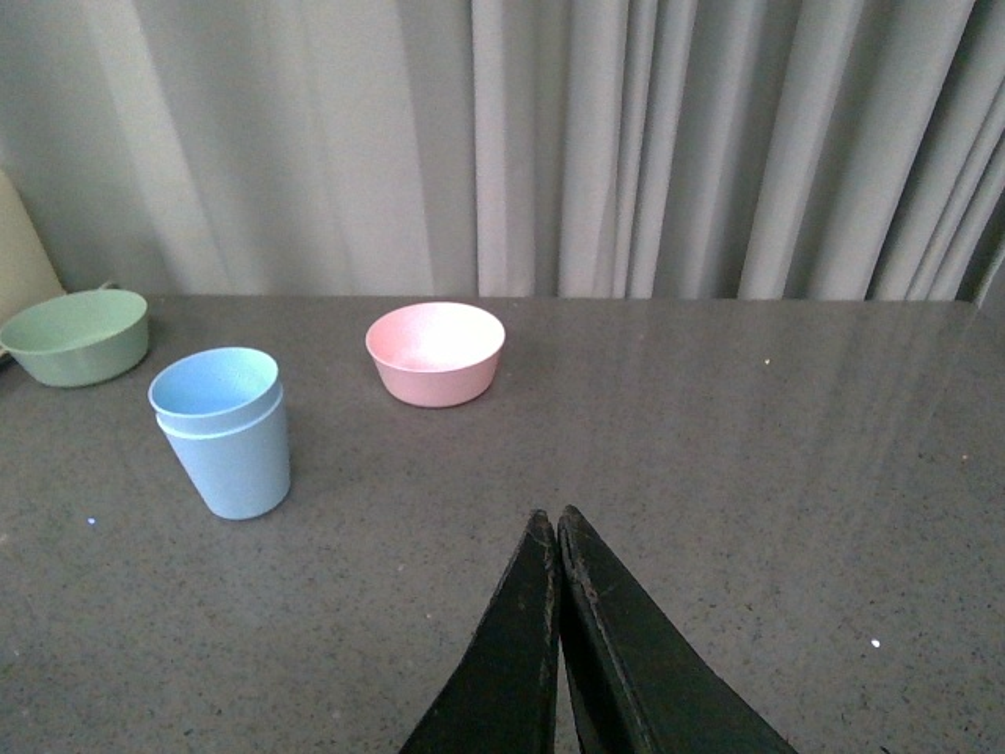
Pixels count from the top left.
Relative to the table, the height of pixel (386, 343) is 1.1 in.
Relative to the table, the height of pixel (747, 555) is 0.0 in.
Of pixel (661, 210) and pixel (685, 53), pixel (661, 210) is lower.
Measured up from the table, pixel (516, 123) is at 7.5 in.
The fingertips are 9.3 in off the table.
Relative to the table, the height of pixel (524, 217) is 3.6 in.
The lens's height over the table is 12.2 in.
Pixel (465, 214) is 3.7 in above the table.
